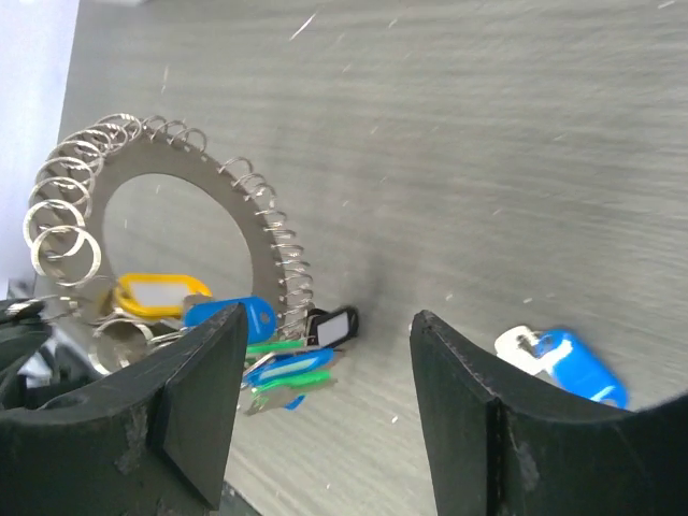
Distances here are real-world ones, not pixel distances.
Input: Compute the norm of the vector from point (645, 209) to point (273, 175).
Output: Just about 0.250 m.
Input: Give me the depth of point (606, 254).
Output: 0.226 m from the camera.
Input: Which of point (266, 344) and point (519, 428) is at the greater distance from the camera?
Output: Point (266, 344) is deeper.
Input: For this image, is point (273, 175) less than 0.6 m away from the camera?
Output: yes
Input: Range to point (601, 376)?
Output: Around 0.220 m.
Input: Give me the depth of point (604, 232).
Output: Point (604, 232) sits about 0.227 m away.
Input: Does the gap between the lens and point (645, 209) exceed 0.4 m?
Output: no
